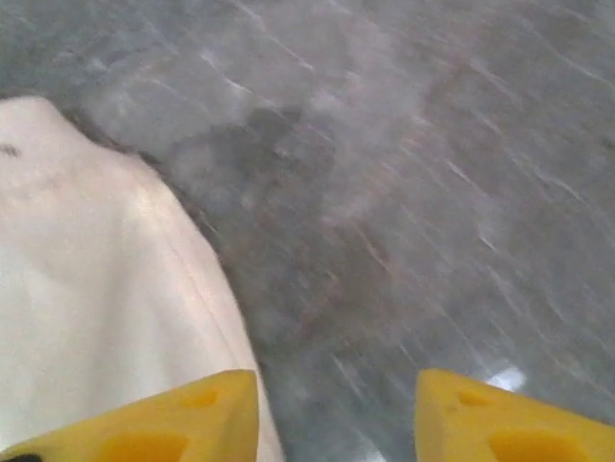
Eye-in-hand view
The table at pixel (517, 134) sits 0.142 m from the camera.
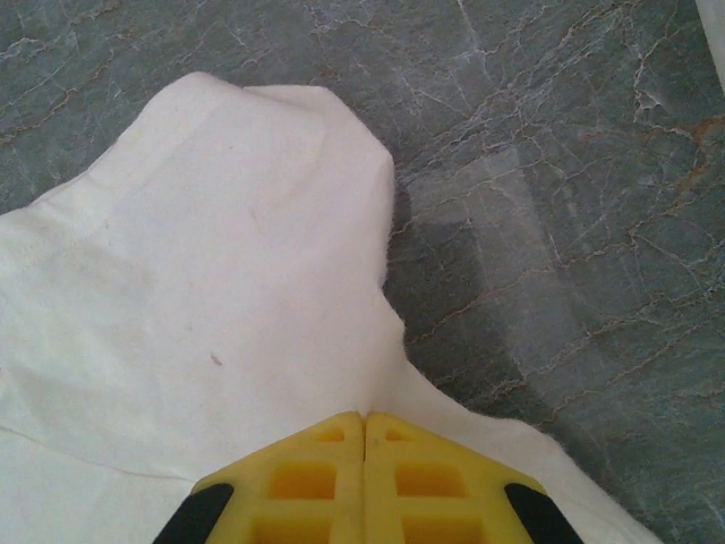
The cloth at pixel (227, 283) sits 0.147 m from the camera.
